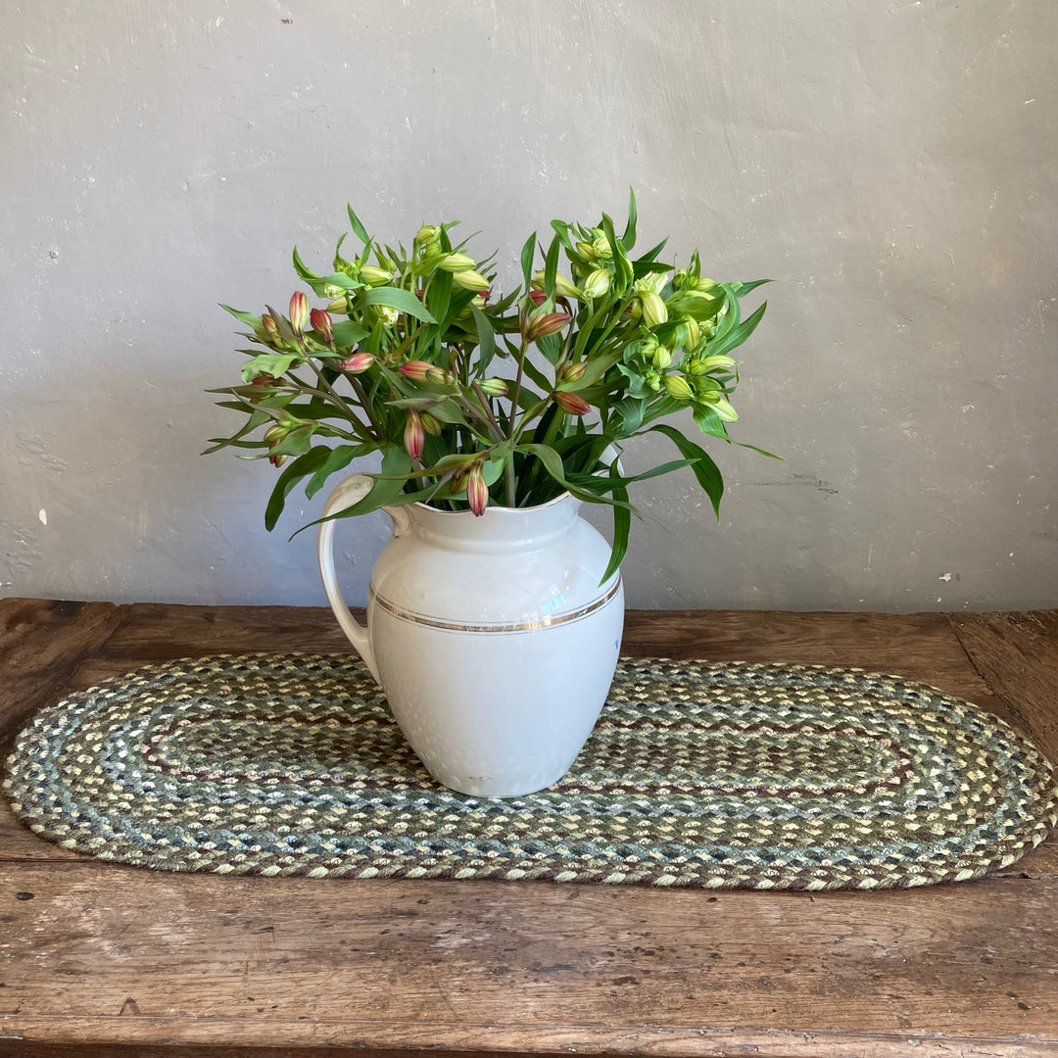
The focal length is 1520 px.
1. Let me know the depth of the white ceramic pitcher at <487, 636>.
1.22 metres
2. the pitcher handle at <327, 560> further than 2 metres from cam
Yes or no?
no
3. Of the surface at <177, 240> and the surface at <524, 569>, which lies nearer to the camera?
the surface at <524, 569>
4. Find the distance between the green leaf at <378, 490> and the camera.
1.20 metres
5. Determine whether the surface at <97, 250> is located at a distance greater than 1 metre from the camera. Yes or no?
yes
